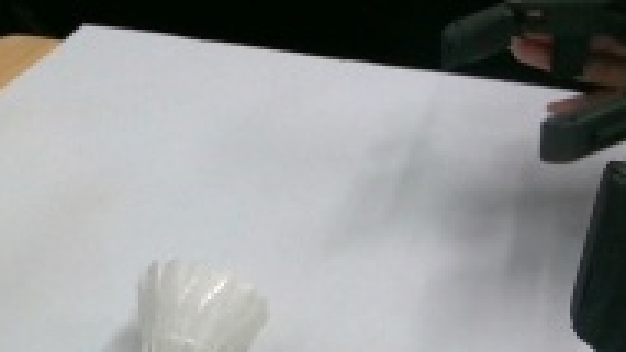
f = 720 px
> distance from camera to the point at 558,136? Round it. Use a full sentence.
Seen from the camera, the point at 558,136 lies at a depth of 33 cm.
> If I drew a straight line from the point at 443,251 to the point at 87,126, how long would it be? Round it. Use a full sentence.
Measured point to point, the point at 443,251 and the point at 87,126 are 26 cm apart.
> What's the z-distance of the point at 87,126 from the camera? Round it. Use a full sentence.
The point at 87,126 lies at roughly 51 cm from the camera.
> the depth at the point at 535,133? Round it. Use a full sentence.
The camera is separated from the point at 535,133 by 53 cm.
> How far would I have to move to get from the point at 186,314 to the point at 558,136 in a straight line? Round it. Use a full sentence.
The real-world distance between the point at 186,314 and the point at 558,136 is approximately 18 cm.
